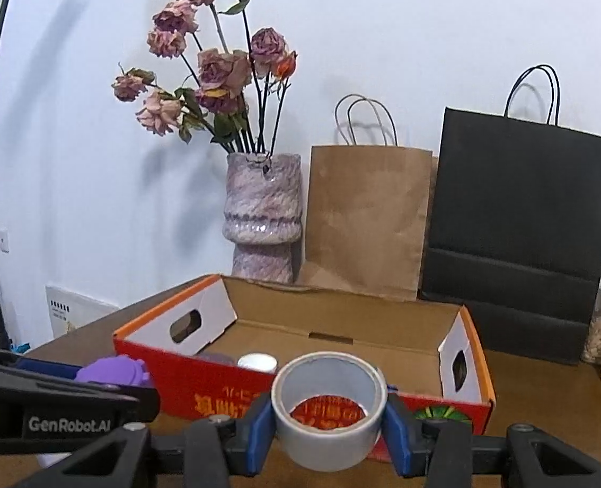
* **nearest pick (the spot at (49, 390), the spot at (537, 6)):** spot at (49, 390)
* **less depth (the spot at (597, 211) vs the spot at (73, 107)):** spot at (597, 211)
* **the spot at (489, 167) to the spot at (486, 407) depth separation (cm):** 23.9
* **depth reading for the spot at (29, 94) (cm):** 109.3
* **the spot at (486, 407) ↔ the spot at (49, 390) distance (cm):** 26.8
